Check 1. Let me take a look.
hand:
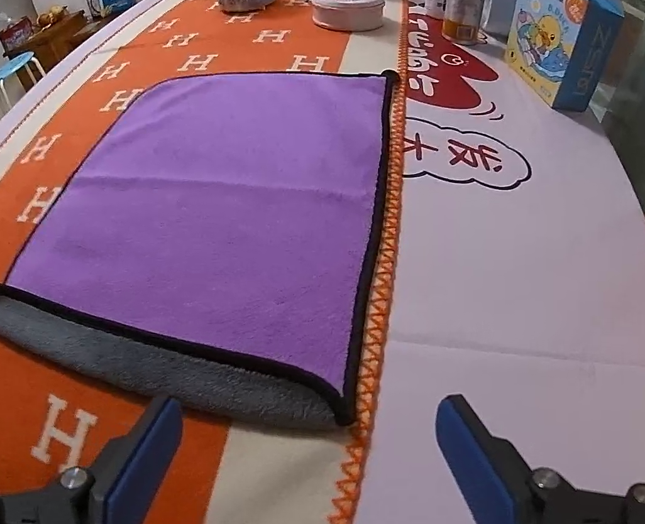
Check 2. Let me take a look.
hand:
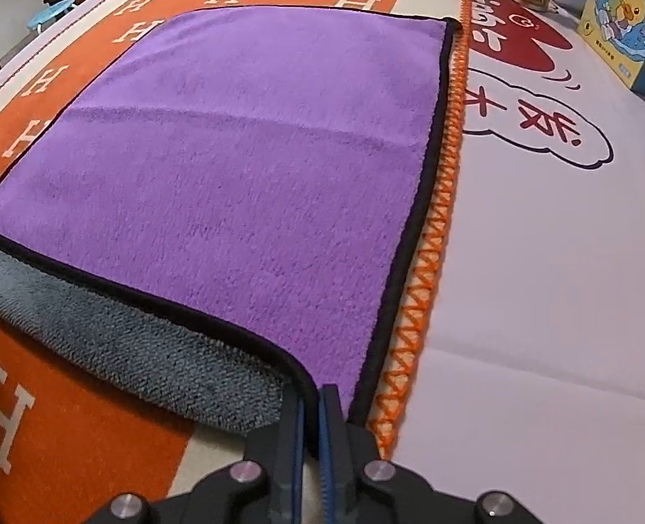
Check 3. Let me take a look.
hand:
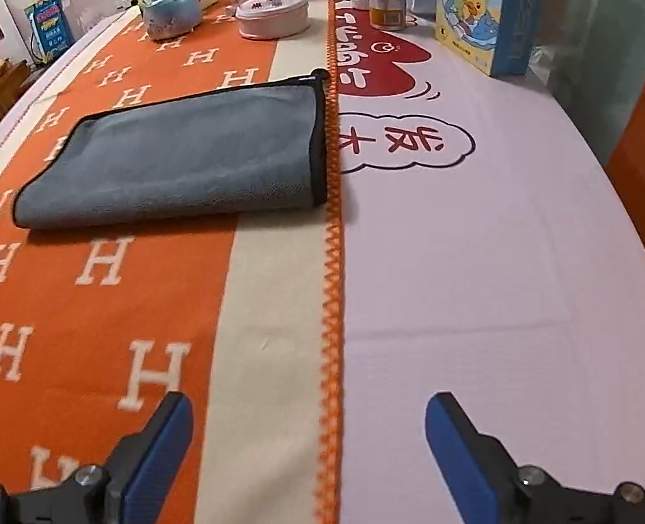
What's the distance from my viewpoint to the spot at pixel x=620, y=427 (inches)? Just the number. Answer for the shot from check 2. 5.0
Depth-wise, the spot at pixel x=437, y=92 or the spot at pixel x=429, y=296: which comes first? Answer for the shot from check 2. spot at pixel x=429, y=296
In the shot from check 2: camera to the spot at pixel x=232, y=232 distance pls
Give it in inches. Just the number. 7.0
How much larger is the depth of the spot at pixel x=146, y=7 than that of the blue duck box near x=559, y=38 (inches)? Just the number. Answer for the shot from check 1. 13.1
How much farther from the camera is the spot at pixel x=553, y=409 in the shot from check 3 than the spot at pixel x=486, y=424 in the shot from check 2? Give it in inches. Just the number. 1.9
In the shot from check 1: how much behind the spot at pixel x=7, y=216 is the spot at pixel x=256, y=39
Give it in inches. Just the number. 6.8
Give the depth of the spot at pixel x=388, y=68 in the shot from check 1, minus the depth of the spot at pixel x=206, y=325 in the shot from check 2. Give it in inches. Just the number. 10.8
